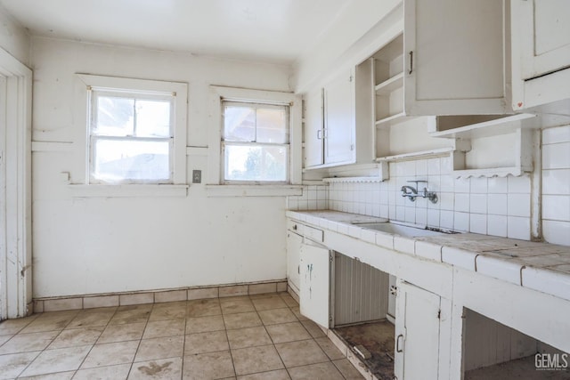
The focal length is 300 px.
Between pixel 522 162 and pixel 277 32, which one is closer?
pixel 522 162

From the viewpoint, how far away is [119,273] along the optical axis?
3035 millimetres

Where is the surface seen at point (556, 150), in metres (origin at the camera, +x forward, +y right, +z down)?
(1.39, 1.26, -0.18)

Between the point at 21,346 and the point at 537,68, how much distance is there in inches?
137

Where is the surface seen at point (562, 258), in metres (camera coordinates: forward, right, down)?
(1.11, 1.02, 0.25)

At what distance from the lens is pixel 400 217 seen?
2.38 metres

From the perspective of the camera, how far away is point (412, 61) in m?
1.34

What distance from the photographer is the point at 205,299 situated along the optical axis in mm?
3223

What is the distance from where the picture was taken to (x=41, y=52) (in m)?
2.84

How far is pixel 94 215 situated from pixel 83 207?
0.42 ft

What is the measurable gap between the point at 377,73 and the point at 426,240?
5.12ft

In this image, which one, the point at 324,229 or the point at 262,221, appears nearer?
the point at 324,229

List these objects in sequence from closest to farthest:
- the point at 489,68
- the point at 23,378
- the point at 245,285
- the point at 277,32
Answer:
the point at 489,68 < the point at 23,378 < the point at 277,32 < the point at 245,285

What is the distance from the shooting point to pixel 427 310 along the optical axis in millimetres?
1396

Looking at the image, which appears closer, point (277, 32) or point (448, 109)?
point (448, 109)

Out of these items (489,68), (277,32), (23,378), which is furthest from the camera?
(277,32)

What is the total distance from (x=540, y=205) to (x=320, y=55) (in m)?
2.10

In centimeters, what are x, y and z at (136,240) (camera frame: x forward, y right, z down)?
(308, -152, 52)

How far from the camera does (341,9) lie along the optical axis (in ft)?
7.67

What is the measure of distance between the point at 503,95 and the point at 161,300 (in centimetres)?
327

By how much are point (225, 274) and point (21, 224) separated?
1925mm

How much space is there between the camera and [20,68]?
2639 millimetres

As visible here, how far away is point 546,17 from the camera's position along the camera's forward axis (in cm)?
106
